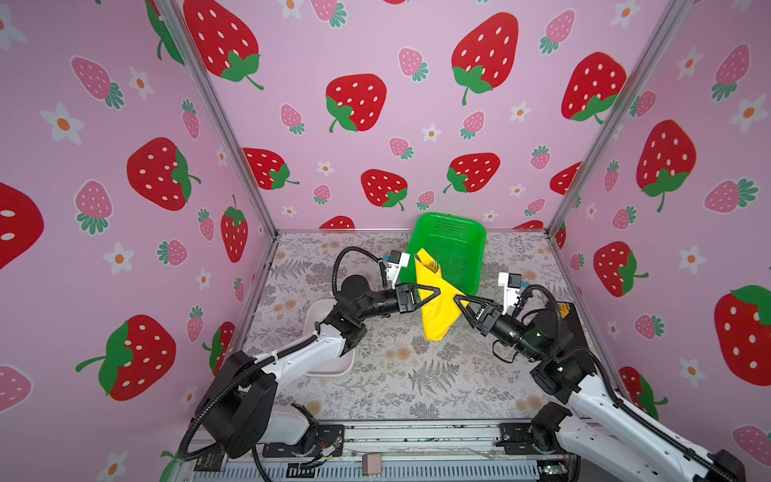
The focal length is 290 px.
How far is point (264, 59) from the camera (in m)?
0.819
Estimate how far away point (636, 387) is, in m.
0.841
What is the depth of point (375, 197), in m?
1.161
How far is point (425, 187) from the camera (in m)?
1.122
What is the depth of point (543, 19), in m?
0.736
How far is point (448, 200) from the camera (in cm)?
116.2
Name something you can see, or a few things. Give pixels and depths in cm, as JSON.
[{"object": "small pink block", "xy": [371, 463], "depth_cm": 70.1}]
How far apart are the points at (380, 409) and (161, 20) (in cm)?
111.5
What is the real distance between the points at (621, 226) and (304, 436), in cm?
104.2
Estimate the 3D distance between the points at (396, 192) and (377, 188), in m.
0.075
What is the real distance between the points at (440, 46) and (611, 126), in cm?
58.5
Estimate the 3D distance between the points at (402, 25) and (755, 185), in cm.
82.8
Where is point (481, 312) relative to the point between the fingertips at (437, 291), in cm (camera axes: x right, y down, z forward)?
8.5, 4.0, -6.2
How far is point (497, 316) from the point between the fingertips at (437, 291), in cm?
14.8
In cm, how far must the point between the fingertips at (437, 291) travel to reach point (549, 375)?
27.5
